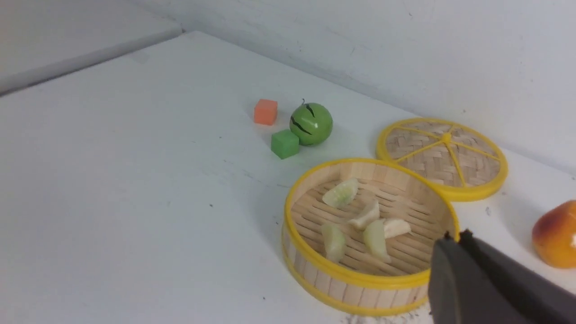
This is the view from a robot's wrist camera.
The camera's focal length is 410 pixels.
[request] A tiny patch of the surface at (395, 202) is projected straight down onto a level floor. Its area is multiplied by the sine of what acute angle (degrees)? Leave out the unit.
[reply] 88
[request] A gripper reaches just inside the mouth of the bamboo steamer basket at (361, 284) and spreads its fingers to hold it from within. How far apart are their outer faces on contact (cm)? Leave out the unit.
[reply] 21.3
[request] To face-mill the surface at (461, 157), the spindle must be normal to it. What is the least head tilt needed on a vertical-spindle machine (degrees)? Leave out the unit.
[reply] 13
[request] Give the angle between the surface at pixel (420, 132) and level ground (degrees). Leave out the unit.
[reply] 10
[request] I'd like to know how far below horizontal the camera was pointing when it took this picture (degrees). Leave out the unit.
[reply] 38
